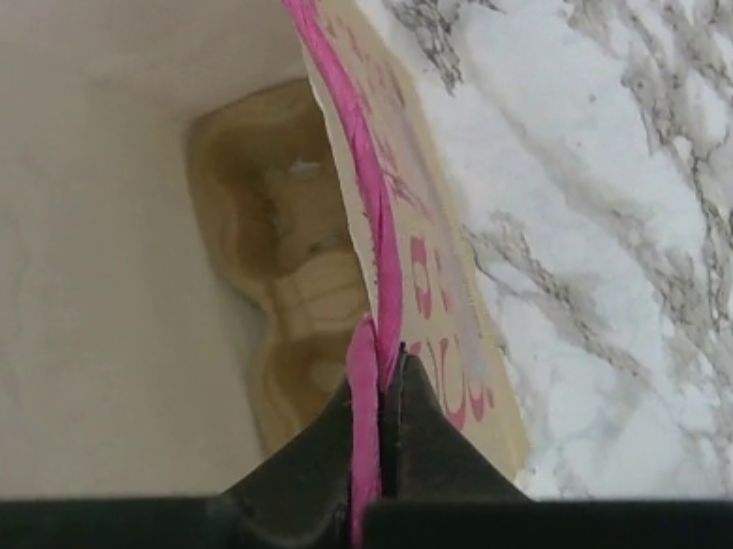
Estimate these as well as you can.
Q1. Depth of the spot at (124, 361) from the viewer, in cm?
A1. 30.7 centimetres

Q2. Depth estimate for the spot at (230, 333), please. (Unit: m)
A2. 0.355 metres

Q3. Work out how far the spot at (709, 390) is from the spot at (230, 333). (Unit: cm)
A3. 26.7 centimetres

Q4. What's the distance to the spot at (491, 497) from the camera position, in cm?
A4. 7.8 centimetres

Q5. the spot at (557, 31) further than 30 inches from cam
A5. no

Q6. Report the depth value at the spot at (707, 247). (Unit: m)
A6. 0.412 metres

